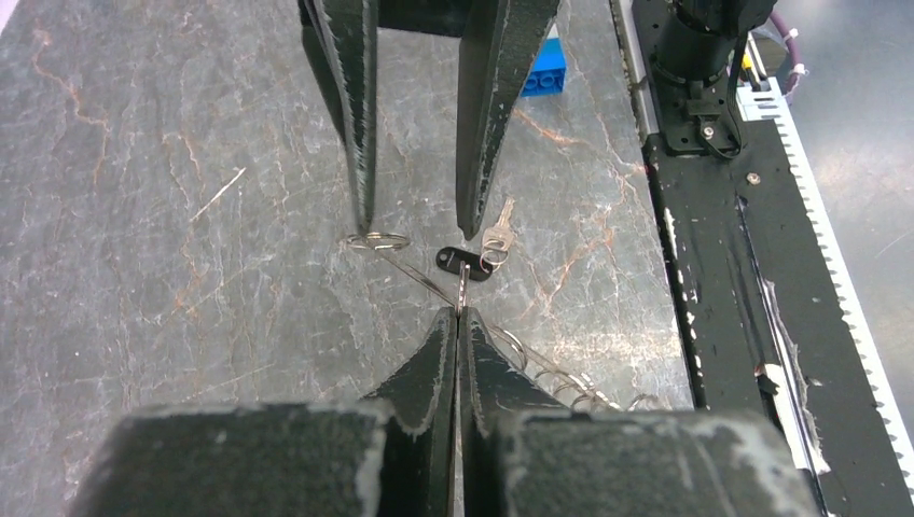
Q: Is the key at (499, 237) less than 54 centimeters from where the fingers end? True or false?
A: True
